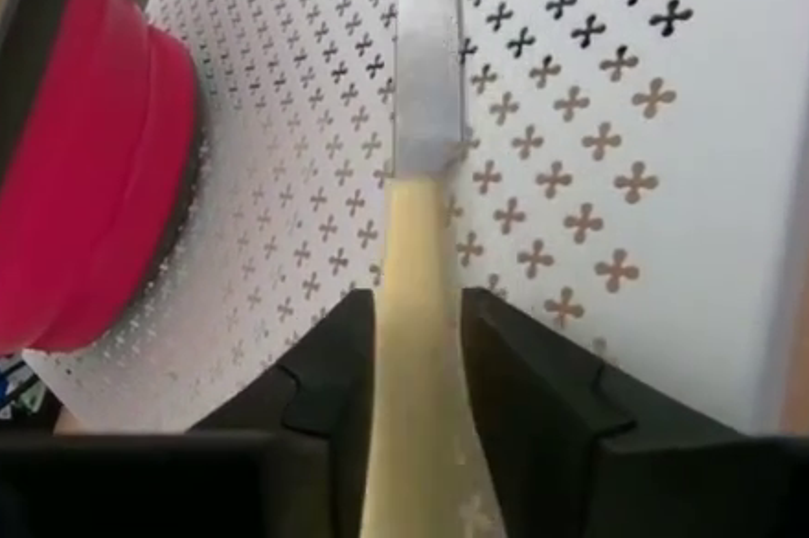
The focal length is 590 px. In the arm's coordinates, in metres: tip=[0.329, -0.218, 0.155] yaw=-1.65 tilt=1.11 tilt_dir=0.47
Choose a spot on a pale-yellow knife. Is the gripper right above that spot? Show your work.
Pale-yellow knife: pixel (421, 226)
Spot straight below the gripper: (442, 318)
Offset right in the image ≈ -0.005 m
Offset up in the image ≈ 0.022 m
Image right, in the arm's axes = (cos(yaw), sin(yaw)) = (cos(-1.65), sin(-1.65)) = (-0.079, -0.997)
Image up, in the arm's axes = (-sin(yaw), cos(yaw)) = (0.997, -0.079)
Move = offset right * image right + offset up * image up = -0.005 * (-0.079, -0.997) + 0.022 * (0.997, -0.079) = (0.022, 0.003) m
Target = tip + move = (0.329, -0.218) + (0.022, 0.003) = (0.351, -0.215) m
Distance to move = sqrt(0.022^2 + 0.003^2) = 0.022 m
Lined up (within 0.02 m)? 0.022 >= 0.02, so no
